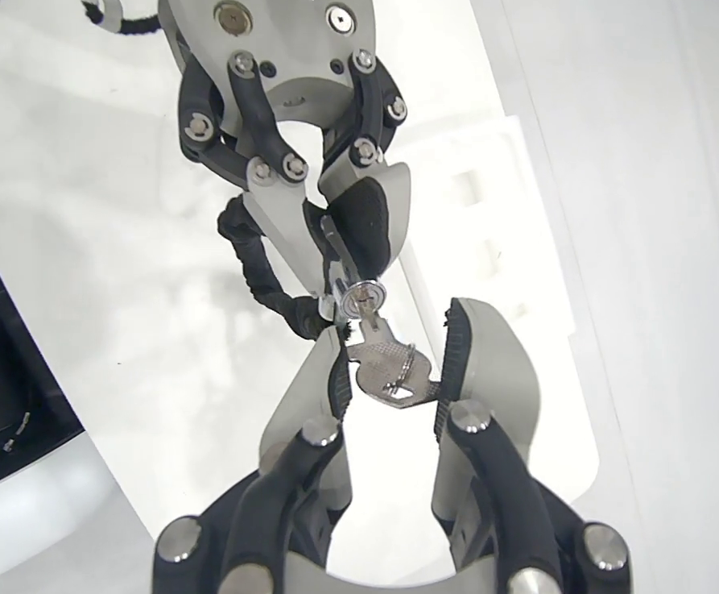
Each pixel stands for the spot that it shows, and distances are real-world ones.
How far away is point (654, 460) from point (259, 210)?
1.929 metres

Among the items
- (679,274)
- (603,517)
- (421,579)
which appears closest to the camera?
(421,579)

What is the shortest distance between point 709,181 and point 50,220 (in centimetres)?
221.9

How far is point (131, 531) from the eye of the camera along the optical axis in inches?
35.66

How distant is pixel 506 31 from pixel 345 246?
1.419 meters

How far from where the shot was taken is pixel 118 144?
0.403m

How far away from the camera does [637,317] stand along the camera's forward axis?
4.527 ft

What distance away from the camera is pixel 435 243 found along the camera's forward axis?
46.2 centimetres

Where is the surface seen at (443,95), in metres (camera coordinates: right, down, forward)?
(0.104, -0.254, 0.488)

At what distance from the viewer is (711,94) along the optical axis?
153.2cm

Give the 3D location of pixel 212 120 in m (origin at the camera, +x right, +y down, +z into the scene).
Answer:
(-0.051, -0.061, 0.143)

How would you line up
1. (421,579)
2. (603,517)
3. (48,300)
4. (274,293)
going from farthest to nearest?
(603,517) > (421,579) > (48,300) > (274,293)

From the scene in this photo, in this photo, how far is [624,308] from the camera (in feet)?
4.468

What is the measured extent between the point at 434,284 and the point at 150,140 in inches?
13.02

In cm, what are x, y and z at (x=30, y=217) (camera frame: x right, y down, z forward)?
(-30.5, -7.4, 38.2)

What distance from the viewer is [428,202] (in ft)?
1.507

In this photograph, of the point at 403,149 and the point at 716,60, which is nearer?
the point at 403,149

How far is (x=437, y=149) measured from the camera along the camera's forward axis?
459 mm

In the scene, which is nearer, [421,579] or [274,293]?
[274,293]

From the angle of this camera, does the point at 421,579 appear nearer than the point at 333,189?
No

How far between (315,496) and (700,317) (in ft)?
6.838

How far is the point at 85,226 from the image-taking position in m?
0.395

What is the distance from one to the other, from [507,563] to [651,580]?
2215 mm
